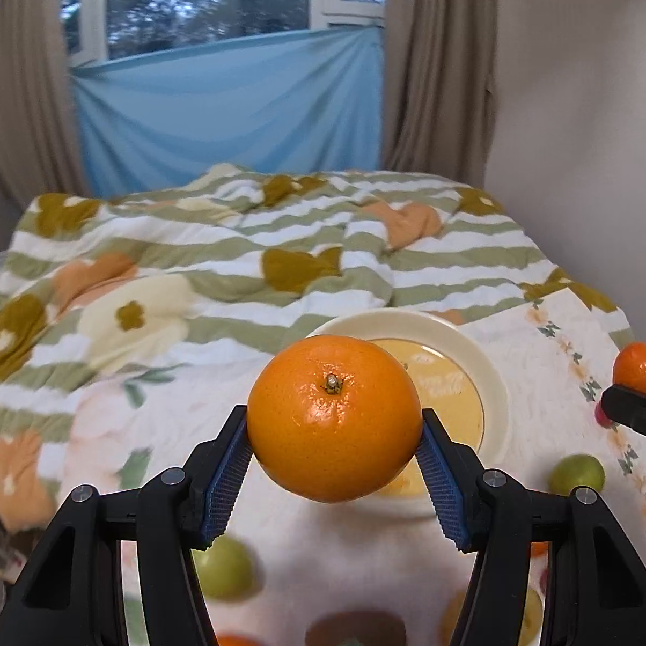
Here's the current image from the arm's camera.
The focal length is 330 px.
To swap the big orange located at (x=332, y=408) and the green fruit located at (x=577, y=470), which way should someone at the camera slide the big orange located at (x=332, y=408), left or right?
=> right
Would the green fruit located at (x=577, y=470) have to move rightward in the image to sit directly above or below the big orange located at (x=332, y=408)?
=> no
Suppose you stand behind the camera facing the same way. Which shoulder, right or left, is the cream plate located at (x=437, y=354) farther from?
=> left
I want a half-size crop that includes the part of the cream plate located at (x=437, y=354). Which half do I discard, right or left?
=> left
